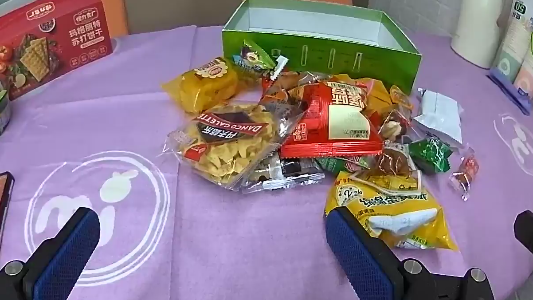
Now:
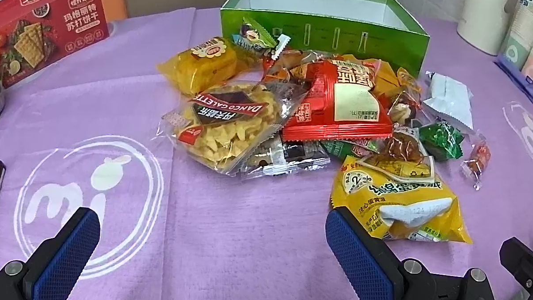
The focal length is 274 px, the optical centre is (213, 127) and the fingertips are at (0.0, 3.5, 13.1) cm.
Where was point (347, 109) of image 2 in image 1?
[340, 129]
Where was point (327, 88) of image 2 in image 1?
[322, 109]
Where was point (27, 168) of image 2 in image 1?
[36, 180]
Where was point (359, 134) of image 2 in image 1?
[351, 151]
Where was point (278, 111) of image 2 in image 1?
[276, 130]
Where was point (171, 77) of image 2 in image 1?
[174, 96]
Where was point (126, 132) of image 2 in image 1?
[133, 148]
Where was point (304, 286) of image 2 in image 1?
[301, 292]
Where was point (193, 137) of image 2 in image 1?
[198, 154]
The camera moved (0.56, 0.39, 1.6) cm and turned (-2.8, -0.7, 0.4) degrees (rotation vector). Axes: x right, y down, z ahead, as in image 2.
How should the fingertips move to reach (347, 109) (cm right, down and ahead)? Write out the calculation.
In image 1: (340, 129)
Lens distortion: too large to triangulate
Estimated depth ≈ 18.1 cm
Right of the camera ≈ 9.8 cm
Down from the camera ≈ -1.3 cm
Offset = (right, down, depth) − fingertips = (9.8, -1.3, 18.1) − (0.0, 3.5, 13.1) = (9.8, -4.8, 5.0) cm
Is that point where the fingertips would close? no
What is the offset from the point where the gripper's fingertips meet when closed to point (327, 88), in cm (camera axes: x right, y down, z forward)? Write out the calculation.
In image 1: (322, 109)
Lens distortion: small
Corrected for the turn = (322, 109) rotated by (2.8, 0.7, -0.4) degrees = (326, 95)
Parallax in y = 95 − 88 = 7 px, too small to triangulate
Estimated depth ≈ 18.9 cm
Right of the camera ≈ 8.5 cm
Down from the camera ≈ -2.9 cm
Offset = (right, down, depth) − fingertips = (8.5, -2.9, 18.9) − (0.0, 3.5, 13.1) = (8.5, -6.4, 5.8) cm
Is that point where the fingertips would close? no
